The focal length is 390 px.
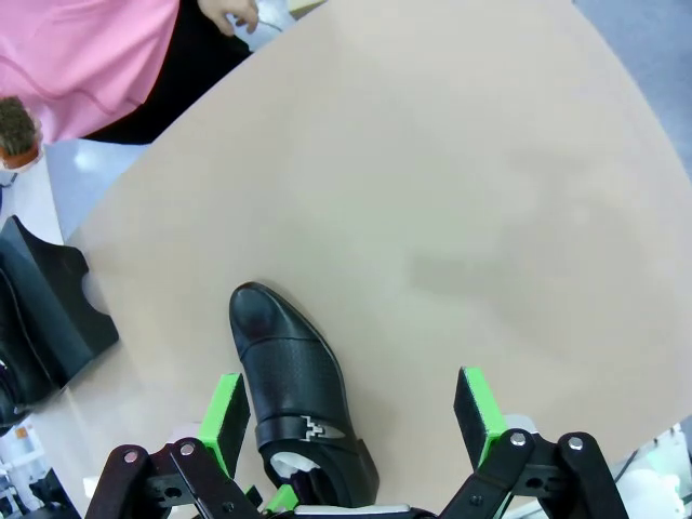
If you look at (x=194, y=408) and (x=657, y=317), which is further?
(x=194, y=408)

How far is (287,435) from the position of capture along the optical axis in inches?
12.73

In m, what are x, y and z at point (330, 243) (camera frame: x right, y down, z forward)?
(-0.016, -0.024, 0.393)

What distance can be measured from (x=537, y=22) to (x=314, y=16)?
0.807 feet

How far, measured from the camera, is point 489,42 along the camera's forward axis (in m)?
0.330

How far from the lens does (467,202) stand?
0.350 m

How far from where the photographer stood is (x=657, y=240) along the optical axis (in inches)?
11.48

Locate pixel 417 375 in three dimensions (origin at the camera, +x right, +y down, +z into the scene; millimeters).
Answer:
(71, 106, 374)

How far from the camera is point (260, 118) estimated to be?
0.410 meters

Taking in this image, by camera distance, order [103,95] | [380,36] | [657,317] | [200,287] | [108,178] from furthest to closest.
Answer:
[108,178]
[103,95]
[200,287]
[380,36]
[657,317]

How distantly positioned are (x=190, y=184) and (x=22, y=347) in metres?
0.350

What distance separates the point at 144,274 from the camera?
476 millimetres

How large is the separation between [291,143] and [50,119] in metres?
0.435

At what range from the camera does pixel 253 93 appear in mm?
411

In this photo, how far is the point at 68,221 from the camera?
5.819 ft

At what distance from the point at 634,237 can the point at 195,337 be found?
49.8cm

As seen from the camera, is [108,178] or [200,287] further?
[108,178]
